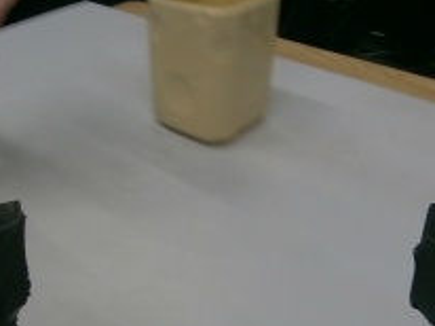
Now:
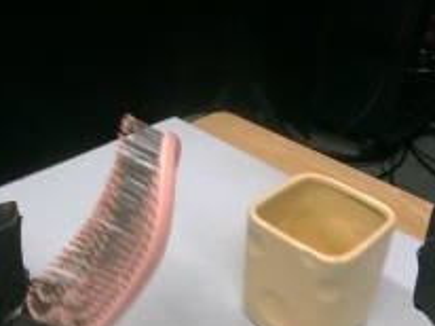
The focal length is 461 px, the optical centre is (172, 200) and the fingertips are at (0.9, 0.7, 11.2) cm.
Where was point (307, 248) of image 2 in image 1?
[198, 7]
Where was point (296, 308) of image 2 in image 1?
[197, 81]
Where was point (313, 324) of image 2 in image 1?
[213, 95]
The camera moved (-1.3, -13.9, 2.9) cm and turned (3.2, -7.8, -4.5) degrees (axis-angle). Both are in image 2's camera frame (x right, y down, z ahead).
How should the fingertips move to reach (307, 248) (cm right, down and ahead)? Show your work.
In image 1: (198, 7)
Lens distortion: small
Without the rotation = (198, 7) rotated by (-3.2, 7.8, 4.5) degrees = (275, 38)
Disparity in y = 38 - 248 = -210 px
Pixels from centre = 38 - 200 = -162 px
Depth = (focal length * move down - pixels from centre * move ahead) / disparity = (461 * (-13.9) - (-162) * 2.9) / (-210) = (-6407.9 - (-469.8)) / (-210) = -5938.1 / (-210) = 28.3 cm
Right of the camera = (x - centre x) * depth / focal length = (307 - 172) * 28.3 / 461 = 8.3 cm
Down from the camera = (y - centre y) * depth / focal length = (248 - 200) * 28.3 / 461 = 2.9 cm
From the fingertips = (right, down, depth) - fingertips = (8.3, 2.9, 28.3) - (0.9, 0.7, 11.2) = (7.4, 2.2, 17.1) cm
Would closing now pinch that exact spot? no
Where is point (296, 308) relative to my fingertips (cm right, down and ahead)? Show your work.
In image 1: (197, 81)
Lens distortion: small
Without the rotation = (197, 81) rotated by (-3.2, 7.8, 4.5) degrees = (268, 111)
Disparity in y = 111 - 308 = -197 px
Pixels from centre = 111 - 200 = -89 px
Depth = (focal length * move down - pixels from centre * move ahead) / disparity = (461 * (-13.9) - (-89) * 2.9) / (-197) = (-6407.9 - (-258.1)) / (-197) = -6149.8 / (-197) = 31.2 cm
Right of the camera = (x - centre x) * depth / focal length = (296 - 172) * 31.2 / 461 = 8.4 cm
Down from the camera = (y - centre y) * depth / focal length = (308 - 200) * 31.2 / 461 = 7.3 cm
From the fingertips = (right, down, depth) - fingertips = (8.4, 7.3, 31.2) - (0.9, 0.7, 11.2) = (7.5, 6.6, 20.0) cm
Would closing now pinch that exact spot? no
